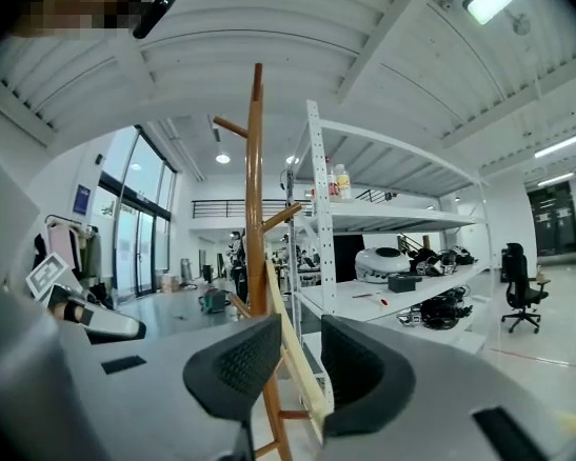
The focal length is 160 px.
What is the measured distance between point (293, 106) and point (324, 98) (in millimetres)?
347

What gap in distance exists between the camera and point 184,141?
14.185ft

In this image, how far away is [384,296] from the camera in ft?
2.181

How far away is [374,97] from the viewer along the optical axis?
4.304ft

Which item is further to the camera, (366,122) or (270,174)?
(270,174)

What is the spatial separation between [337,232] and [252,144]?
100.6cm

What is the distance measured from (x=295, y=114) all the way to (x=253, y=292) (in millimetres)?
1930

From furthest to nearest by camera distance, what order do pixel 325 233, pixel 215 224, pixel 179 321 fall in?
pixel 215 224, pixel 179 321, pixel 325 233

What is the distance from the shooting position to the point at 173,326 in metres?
2.080

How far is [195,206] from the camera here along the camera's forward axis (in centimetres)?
565.5

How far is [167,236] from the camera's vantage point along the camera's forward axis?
5087mm

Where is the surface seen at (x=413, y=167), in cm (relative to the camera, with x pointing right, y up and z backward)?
(92.2, 47.6, -94.7)

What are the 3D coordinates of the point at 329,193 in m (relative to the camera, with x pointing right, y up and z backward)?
(0.159, 0.147, -0.600)

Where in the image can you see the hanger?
(290, 353)

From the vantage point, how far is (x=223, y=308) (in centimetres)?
309.1

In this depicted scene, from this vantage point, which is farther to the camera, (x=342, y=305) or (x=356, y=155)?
(x=356, y=155)

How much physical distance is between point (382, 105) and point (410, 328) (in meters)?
2.258

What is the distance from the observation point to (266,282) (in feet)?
0.856
